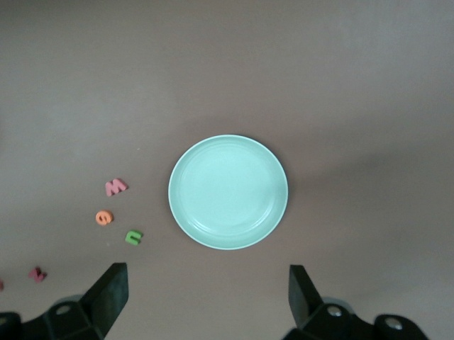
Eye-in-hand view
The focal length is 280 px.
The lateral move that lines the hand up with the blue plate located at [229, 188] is 1.5 centimeters right.
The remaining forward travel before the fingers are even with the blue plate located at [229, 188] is 31.3 centimeters.
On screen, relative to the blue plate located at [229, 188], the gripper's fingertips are lower.
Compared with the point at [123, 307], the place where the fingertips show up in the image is higher.
